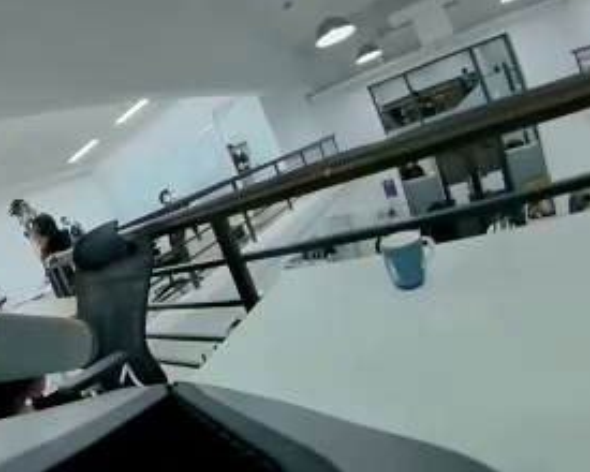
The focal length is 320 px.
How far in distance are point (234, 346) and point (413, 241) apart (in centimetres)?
39.5

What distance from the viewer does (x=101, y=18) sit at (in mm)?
2203

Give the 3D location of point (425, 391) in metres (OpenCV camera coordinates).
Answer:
(0.173, 0.191, 0.404)

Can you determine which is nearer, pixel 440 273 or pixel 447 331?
pixel 447 331

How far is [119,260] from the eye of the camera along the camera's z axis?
47.28 inches

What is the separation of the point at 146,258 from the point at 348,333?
2.888 ft

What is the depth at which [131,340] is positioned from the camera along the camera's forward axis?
1.085 meters

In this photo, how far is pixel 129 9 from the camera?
7.947ft

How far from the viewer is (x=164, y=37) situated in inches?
114.87

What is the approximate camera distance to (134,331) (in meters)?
1.091

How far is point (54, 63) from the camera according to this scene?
75.81 inches

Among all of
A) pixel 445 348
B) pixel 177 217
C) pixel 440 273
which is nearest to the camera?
pixel 445 348

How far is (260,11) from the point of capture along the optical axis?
3.929 m

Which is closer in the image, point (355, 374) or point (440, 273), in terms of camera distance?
point (355, 374)

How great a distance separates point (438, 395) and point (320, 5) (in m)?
5.524

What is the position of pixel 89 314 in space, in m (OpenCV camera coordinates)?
(-0.867, 0.356, 1.182)

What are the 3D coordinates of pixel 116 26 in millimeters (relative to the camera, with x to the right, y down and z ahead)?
(-1512, -2003, 2371)

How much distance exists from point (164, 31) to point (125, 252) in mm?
2887

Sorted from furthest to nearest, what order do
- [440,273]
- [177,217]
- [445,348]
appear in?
[177,217], [440,273], [445,348]

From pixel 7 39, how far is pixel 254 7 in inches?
124.41

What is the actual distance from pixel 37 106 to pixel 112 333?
6.734ft

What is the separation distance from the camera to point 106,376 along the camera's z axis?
0.805 metres

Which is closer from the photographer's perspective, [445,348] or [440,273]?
[445,348]
